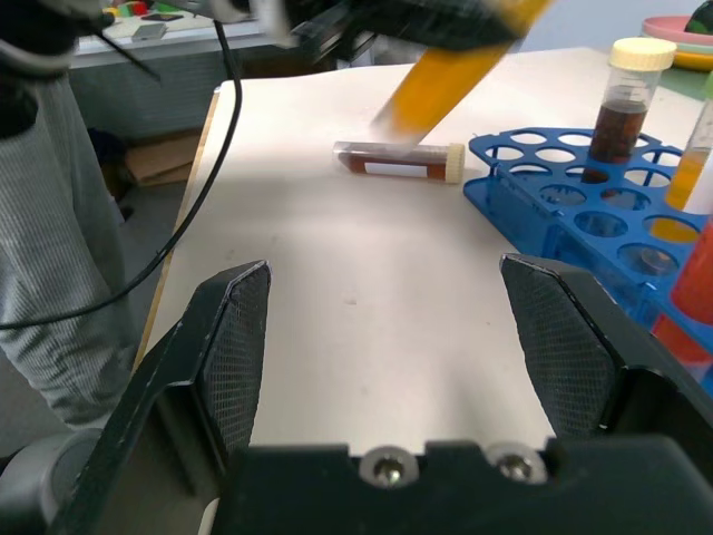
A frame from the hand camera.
<question>Which is the more faraway one, the dark brown tube @ (x=399, y=159) or the point at (x=607, y=409)? Answer in JSON.</question>
<answer>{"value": "dark brown tube @ (x=399, y=159)"}</answer>
<question>what depth is the point at (x=685, y=188) at
In centimetres, please. Answer in JSON.</question>
<answer>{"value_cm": 23.9}</answer>
<question>Which is farther out, the point at (x=609, y=265) or the point at (x=497, y=207)? Answer in JSON.</question>
<answer>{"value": "point at (x=497, y=207)"}</answer>
<question>whats closer to the camera the point at (x=555, y=290) or the point at (x=319, y=386)
Answer in JSON.</question>
<answer>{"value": "point at (x=555, y=290)"}</answer>
<question>Straight-line distance, the dark brown tube @ (x=399, y=159) to the point at (x=184, y=340)? In centimetres, please. Answer in JSON.</question>
<answer>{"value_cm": 32.0}</answer>
<question>depth of the point at (x=184, y=340)
In centimetres, please. Answer in JSON.</question>
<answer>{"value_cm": 6.6}</answer>
<question>Find the distance between the point at (x=685, y=188) and the point at (x=555, y=290). In centimetres, please. Answer in JSON.</question>
<answer>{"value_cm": 22.6}</answer>
